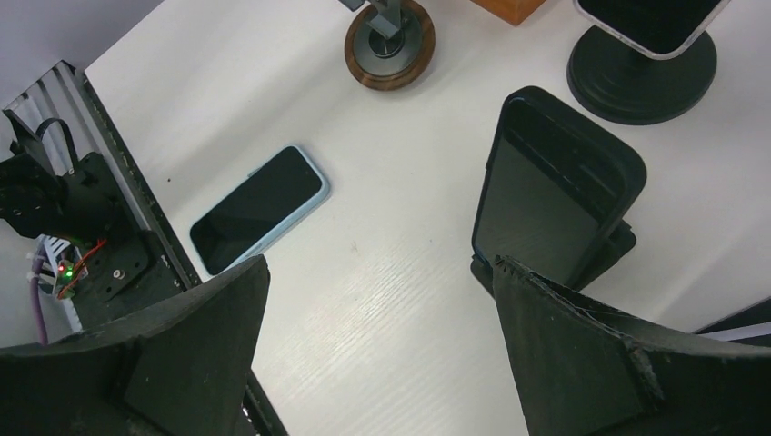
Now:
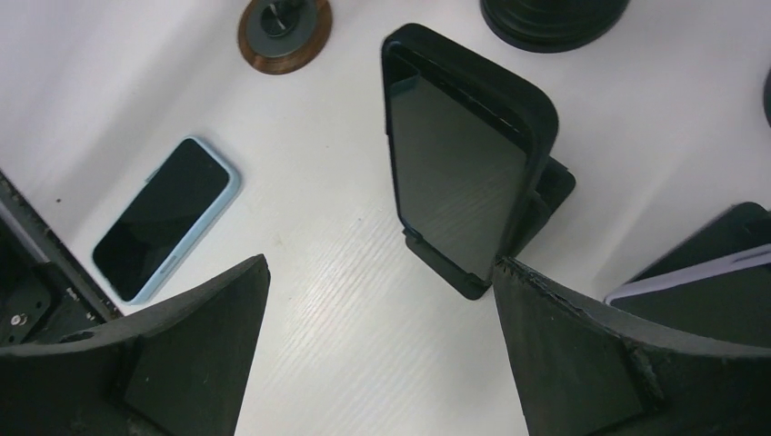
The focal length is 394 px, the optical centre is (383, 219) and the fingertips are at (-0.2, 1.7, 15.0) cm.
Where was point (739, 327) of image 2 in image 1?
out of view
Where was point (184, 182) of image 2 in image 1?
[280, 182]
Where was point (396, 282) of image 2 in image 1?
[456, 301]
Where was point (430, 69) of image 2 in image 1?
[543, 123]
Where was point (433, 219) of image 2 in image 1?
[507, 248]
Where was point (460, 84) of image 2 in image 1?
[568, 137]
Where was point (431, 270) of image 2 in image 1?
[489, 295]
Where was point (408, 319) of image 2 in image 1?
[462, 336]
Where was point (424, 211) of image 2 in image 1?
[497, 241]
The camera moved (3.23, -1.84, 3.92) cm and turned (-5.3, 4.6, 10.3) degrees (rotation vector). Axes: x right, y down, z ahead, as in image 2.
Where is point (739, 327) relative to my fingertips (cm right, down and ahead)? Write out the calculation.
In image 1: out of view, so can't triangulate
Estimated depth ~ 16.9 cm
Right of the camera = (x - centre x) * depth / focal length = (739 - 383) * 16.9 / 394 = 15.3 cm
Down from the camera = (y - centre y) * depth / focal length = (327 - 219) * 16.9 / 394 = 4.6 cm
From the fingertips = (right, down, depth) - fingertips = (15.3, 4.6, 16.9) - (-0.2, 1.7, 15.0) = (15.5, 2.9, 1.9) cm
If I closed now, would that point be between the fingertips? no
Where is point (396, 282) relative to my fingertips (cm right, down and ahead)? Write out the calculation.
In image 1: (456, 301)
Lens distortion: small
With the camera's turn undone = (456, 301) rotated by (5.3, -4.6, -10.3) degrees = (433, 252)
Disparity in x = 433 - 396 = 37 px
Pixels from centre = 433 - 383 = 50 px
Depth = (focal length * move right - pixels from centre * move ahead) / disparity = (394 * 3.23 - 50 * 3.92) / 37 = (1272.62 - 196) / 37 = 1076.62 / 37 = 29.1 cm
Right of the camera = (x - centre x) * depth / focal length = (396 - 383) * 29.1 / 394 = 1.0 cm
Down from the camera = (y - centre y) * depth / focal length = (282 - 219) * 29.1 / 394 = 4.7 cm
From the fingertips = (right, down, depth) - fingertips = (1.0, 4.7, 29.1) - (-0.2, 1.7, 15.0) = (1.2, 3.0, 14.1) cm
If I closed now, would that point be between the fingertips? no
